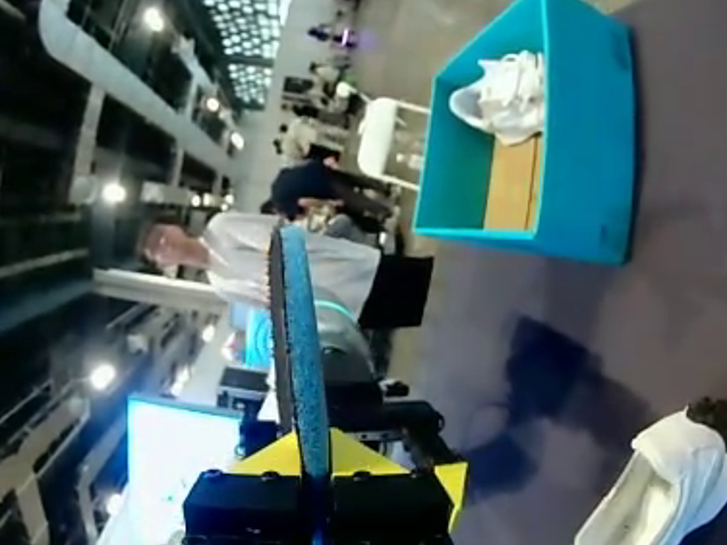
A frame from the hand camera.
> The spot at (x=242, y=53) closer than 3 meters to the lens?
no
> Where along the depth axis is the spot at (x=113, y=198), counting from the camera? Measure in m.
5.53 meters
> Could you work out the distance between the spot at (x=31, y=211) and the spot at (x=113, y=198)? Measure in m.
1.78 meters
> Let me check the distance from the spot at (x=588, y=201) to the spot at (x=58, y=252). Measure in m.
6.06 meters
> How far into the scene is the spot at (x=343, y=72), counting from the camera? Measure in m.
6.45 meters
> how far away is the spot at (x=58, y=252) from the camera in this shot
Measure in m.
4.50 meters
> How far is the spot at (x=588, y=201) from me, looking through this camera? Measure in m.
0.36 meters
> how much deeper in the frame is the spot at (x=217, y=29) than the spot at (x=31, y=211)
Measure in m.
2.41 meters
